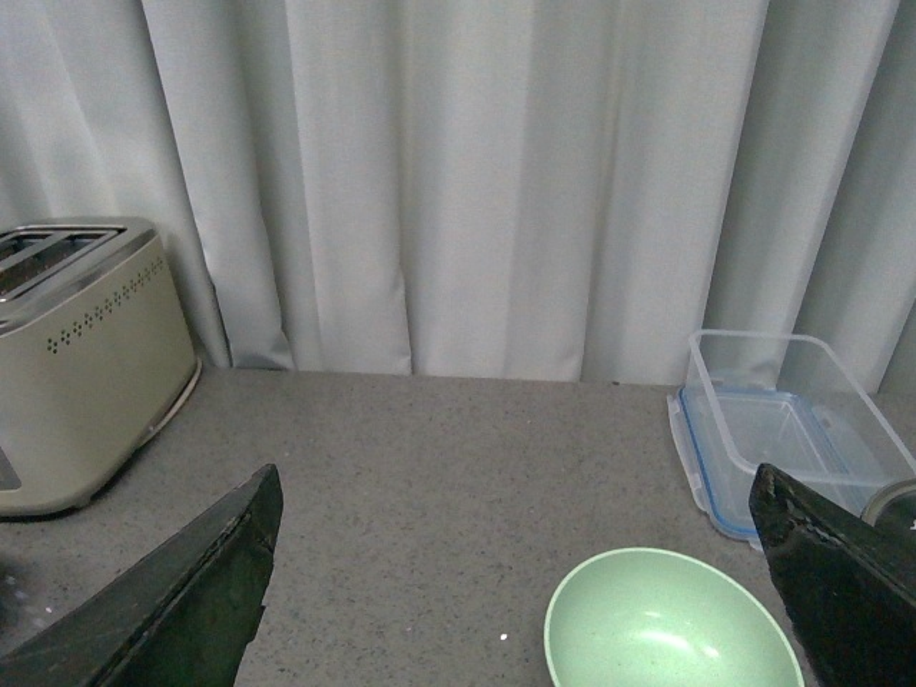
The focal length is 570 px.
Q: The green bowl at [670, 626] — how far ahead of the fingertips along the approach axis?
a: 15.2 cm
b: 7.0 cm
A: a
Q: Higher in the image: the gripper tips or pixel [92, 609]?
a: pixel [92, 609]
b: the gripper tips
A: b
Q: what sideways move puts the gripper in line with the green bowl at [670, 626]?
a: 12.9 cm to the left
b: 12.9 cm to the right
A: b
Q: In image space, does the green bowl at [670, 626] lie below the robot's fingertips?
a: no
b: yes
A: b
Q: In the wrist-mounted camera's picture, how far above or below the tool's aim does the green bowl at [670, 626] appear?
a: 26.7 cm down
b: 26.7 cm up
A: a
